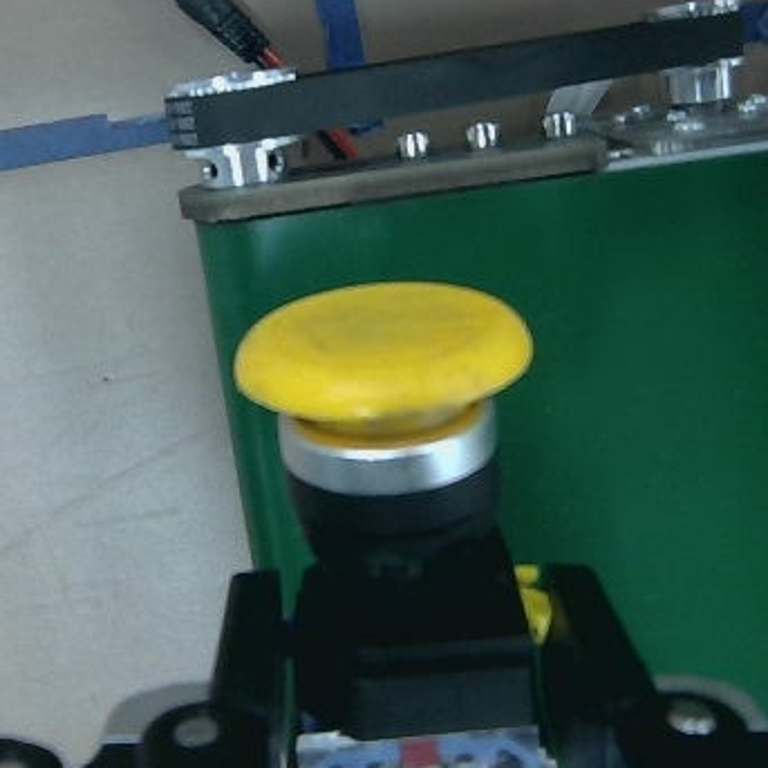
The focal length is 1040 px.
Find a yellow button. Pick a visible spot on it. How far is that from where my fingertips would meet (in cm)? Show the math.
Where the fingertips would meet: at (409, 631), depth ~ 16.0 cm
Yellow button: at (390, 357), depth ~ 13.1 cm
Forward = object depth - fingertip depth = 13.1 - 16.0 = -2.9 cm
Right of the fingertips ~ -0.5 cm
Down from the fingertips ~ -4.5 cm
Straight-line distance = sqrt(forward**2 + right**2 + down**2) = sqrt((-2.9)**2 + (-0.5)**2 + (-4.5)**2) = 5.4 cm
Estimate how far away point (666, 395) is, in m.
0.20
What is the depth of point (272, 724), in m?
0.13
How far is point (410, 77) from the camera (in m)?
0.20
